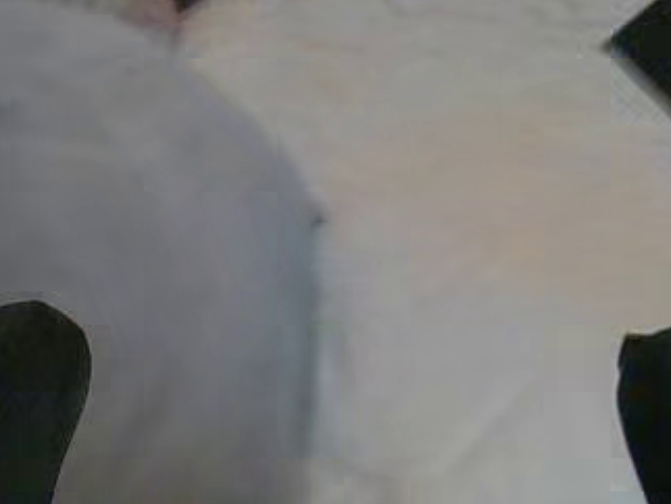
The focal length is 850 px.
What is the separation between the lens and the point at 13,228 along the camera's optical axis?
0.259 m

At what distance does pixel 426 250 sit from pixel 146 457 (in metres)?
0.330

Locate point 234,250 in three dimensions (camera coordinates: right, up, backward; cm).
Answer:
(-4.0, 0.0, -33.2)

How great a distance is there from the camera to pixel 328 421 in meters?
0.413

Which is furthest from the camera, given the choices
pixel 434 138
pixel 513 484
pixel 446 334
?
pixel 434 138

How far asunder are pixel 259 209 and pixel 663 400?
11.95 inches

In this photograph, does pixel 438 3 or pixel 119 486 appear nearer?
pixel 119 486

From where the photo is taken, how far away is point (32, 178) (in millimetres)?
279

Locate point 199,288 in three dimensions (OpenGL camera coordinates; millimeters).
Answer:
(-47, -13, -290)

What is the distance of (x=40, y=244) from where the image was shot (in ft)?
0.851

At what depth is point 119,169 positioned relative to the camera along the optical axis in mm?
308

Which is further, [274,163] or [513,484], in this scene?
[274,163]

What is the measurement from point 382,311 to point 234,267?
178 millimetres

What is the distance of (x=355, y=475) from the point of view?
38.2 cm

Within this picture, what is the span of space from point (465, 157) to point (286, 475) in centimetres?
40.4

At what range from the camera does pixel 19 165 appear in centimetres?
28.1

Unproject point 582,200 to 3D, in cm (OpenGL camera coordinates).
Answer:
(15.8, 3.2, -56.2)

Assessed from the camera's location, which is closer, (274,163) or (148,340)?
(148,340)

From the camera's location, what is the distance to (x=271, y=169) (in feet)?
1.467

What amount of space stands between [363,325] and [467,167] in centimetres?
20.0

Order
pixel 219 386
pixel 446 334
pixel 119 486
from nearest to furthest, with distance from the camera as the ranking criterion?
1. pixel 119 486
2. pixel 219 386
3. pixel 446 334

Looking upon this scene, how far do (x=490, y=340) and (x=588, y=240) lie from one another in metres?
0.112

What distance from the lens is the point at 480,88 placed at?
0.757 m
